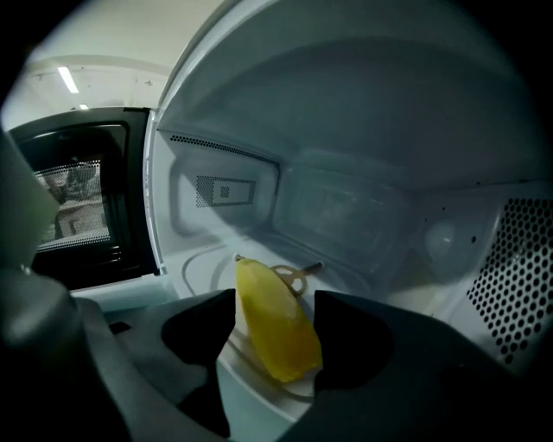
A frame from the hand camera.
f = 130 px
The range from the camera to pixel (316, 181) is 10.6 inches.
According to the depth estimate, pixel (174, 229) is 6.5 inches from the camera.
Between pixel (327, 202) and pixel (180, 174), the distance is 10.3 inches.
